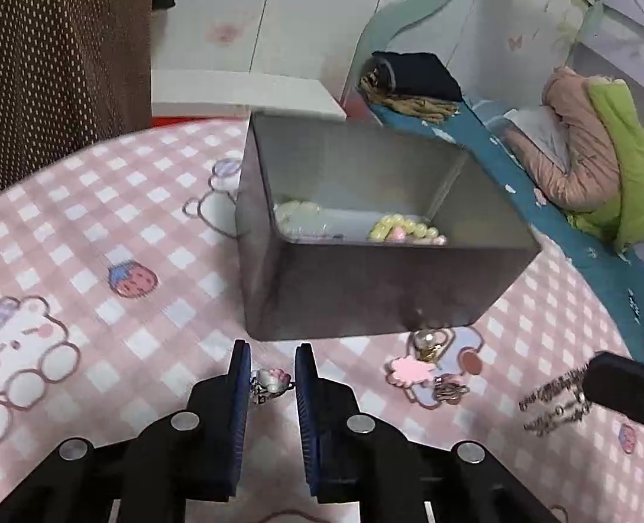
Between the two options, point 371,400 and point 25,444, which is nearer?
point 25,444

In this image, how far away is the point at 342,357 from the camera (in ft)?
0.559

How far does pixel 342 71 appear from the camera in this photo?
1252 millimetres

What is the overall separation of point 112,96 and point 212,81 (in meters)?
0.570

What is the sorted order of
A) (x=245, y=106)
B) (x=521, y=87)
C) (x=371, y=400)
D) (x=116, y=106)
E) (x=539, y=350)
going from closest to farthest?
(x=371, y=400), (x=539, y=350), (x=116, y=106), (x=245, y=106), (x=521, y=87)

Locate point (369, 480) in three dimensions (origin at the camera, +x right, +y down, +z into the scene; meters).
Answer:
(0.011, 0.044, 0.064)

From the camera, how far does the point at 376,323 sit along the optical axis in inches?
6.74

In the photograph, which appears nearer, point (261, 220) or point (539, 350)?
point (261, 220)

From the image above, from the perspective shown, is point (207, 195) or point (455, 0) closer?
point (207, 195)

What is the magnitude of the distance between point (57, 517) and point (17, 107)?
1.889 ft

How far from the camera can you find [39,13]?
0.918ft

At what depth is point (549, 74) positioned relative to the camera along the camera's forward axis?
140.4 centimetres

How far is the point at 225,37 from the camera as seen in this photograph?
1037mm

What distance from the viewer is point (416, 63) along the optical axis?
110.3cm

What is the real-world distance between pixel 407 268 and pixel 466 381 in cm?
9.0

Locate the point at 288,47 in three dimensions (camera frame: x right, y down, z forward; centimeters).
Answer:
(-9.8, -76.1, 113.0)

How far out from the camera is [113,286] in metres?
0.157

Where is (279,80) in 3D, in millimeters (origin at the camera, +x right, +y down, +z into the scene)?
(-134, -638, 1160)

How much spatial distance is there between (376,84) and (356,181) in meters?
1.074

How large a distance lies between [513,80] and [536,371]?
5.596ft

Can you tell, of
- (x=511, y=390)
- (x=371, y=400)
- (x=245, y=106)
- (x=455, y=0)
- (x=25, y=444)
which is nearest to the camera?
(x=25, y=444)

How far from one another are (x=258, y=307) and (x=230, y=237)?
6.6 cm

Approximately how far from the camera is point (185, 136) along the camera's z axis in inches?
10.06
